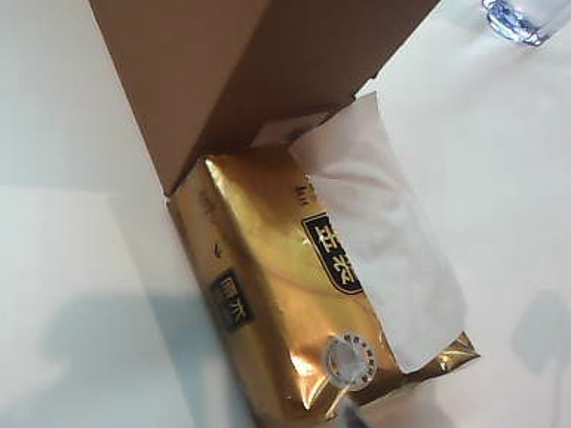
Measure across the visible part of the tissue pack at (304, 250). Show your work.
Actual size ≈ 12.5 cm
Edges: (260, 149), (371, 401)
Size in the image = √((371 − 260)² + (401 − 149)²) = 275 px
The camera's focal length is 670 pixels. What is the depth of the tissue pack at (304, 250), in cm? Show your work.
Depth = focal length × actual size / size in the image = 670 × 12.5 / 275 = 30.5 cm
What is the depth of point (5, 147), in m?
0.36
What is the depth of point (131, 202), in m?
0.37
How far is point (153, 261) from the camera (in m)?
0.35
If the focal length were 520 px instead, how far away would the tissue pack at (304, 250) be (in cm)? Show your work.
Depth = focal length × actual size / size in the image = 520 × 12.5 / 275 = 23.6 cm
